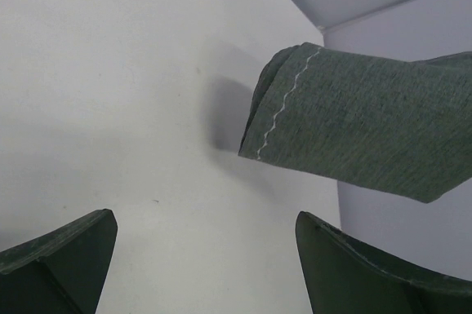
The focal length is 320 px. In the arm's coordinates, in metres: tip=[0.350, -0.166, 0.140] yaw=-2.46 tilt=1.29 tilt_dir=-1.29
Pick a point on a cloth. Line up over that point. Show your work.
Cloth: at (375, 123)
Spot straight below the gripper: (53, 221)
Error right in the picture ≈ 0.191 m
Error up in the picture ≈ 0.093 m
Picture right, in the arm's axes = (cos(yaw), sin(yaw)) = (cos(-2.46), sin(-2.46)) = (-0.777, -0.630)
Picture up, in the arm's axes = (-sin(yaw), cos(yaw)) = (0.630, -0.777)
Move = error right * picture right + error up * picture up = 0.191 * (-0.777, -0.630) + 0.093 * (0.630, -0.777) = (-0.090, -0.193) m
New position = tip + move = (0.350, -0.166) + (-0.090, -0.193) = (0.260, -0.359) m
Distance to move = sqrt((-0.090)^2 + (-0.193)^2) = 0.213 m
Lined up to begin with (within 0.02 m)? 0.213 >= 0.02, so no
